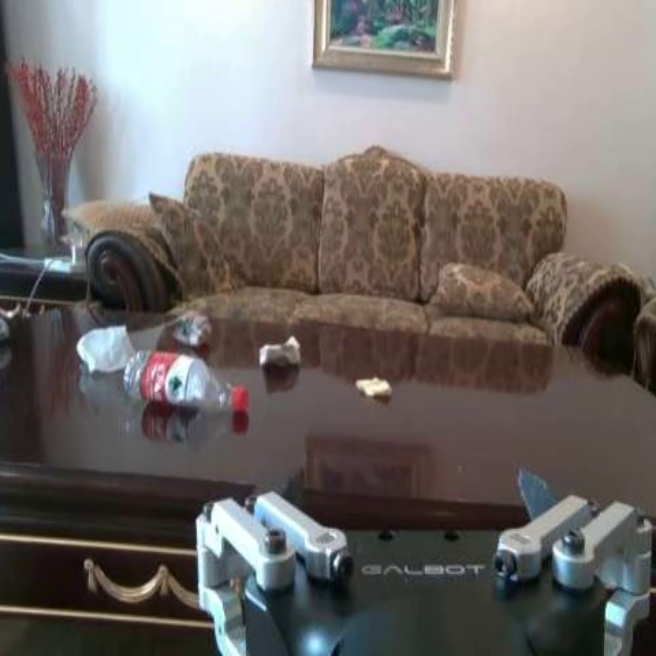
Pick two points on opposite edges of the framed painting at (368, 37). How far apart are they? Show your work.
Actual size ~ 77.1 cm
Edges: (315, 36), (453, 39)
Size in the image = sqrt((453 - 315)**2 + (39 - 36)**2) = 138 px
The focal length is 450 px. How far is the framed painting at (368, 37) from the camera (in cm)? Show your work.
Distance = focal length * actual size / size in the image = 450 * 77.1 / 138 = 251.4 cm
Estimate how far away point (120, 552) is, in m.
0.654
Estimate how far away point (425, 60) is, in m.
2.489
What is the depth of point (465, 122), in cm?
252.8
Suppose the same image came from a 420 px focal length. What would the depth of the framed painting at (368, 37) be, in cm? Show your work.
Distance = focal length * actual size / size in the image = 420 * 77.1 / 138 = 234.7 cm
